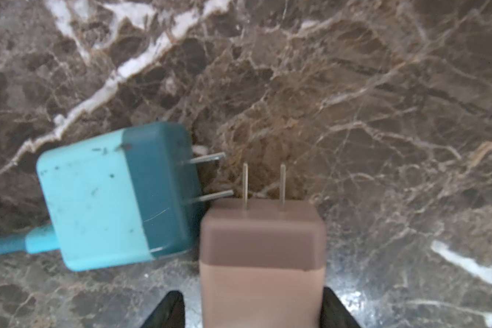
Operator: Which way, leftward or rightward in the camera's view, must the pink plug at [262, 275] be slid to knock into the blue plug at [110, 195]?
Robot: leftward
Operator: Is the right half of the image free of the blue plug at [110, 195]?
Robot: yes
